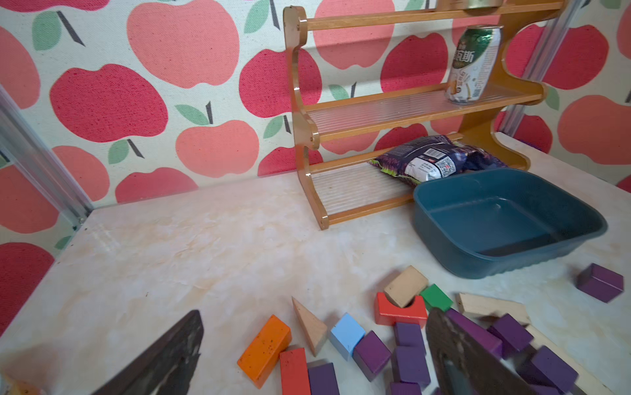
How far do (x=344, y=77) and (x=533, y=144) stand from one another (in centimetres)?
59.5

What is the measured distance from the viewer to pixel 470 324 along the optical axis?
268mm

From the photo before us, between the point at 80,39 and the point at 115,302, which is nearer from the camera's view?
the point at 115,302

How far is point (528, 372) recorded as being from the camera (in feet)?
0.753

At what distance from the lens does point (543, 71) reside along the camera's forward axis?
0.586m

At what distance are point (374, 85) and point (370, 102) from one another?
126 mm

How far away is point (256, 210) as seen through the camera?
1.516ft

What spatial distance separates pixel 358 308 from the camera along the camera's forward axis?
0.304m

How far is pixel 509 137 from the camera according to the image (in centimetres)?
62.6

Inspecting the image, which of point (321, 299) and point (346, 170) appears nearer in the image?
point (321, 299)

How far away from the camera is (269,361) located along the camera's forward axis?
241 millimetres

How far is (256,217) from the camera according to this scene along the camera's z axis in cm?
44.6

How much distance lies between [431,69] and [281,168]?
451mm

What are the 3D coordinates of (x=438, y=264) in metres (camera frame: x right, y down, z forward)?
(0.200, 0.106, 0.348)

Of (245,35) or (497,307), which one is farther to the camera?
(245,35)

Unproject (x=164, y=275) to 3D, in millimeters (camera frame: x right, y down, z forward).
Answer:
(-238, 124, 357)

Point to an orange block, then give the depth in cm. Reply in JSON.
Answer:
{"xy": [264, 351], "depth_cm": 24.6}

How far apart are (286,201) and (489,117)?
0.515 m

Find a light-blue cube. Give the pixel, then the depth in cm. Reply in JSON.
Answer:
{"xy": [347, 335], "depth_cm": 25.3}

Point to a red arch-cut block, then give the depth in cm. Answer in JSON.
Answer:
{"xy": [383, 310], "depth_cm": 27.3}
